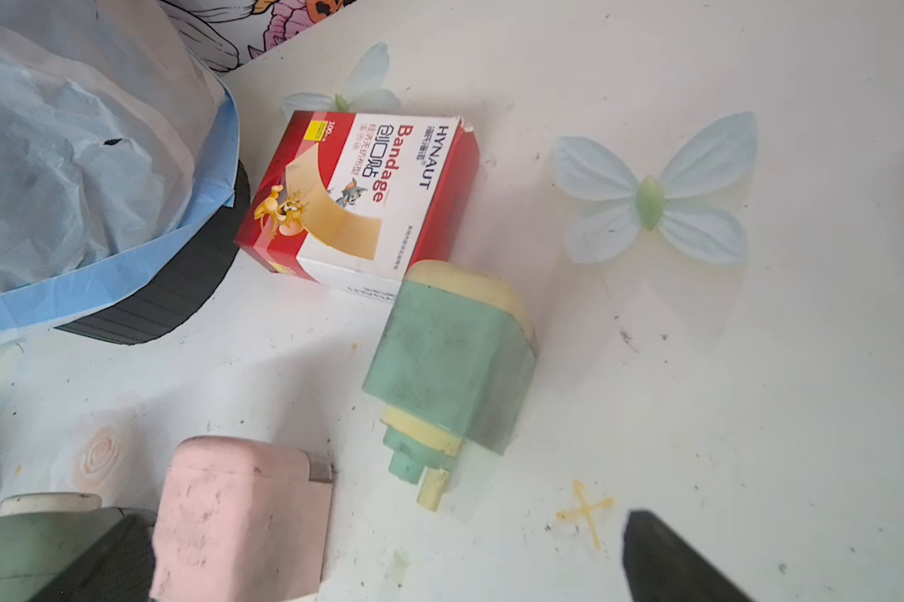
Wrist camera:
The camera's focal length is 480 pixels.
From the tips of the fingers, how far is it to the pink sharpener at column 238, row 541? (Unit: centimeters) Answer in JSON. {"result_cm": 13.5}
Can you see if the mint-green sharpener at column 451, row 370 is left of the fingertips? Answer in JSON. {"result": false}
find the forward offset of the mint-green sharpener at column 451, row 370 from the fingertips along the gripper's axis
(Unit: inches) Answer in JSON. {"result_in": 3.5}
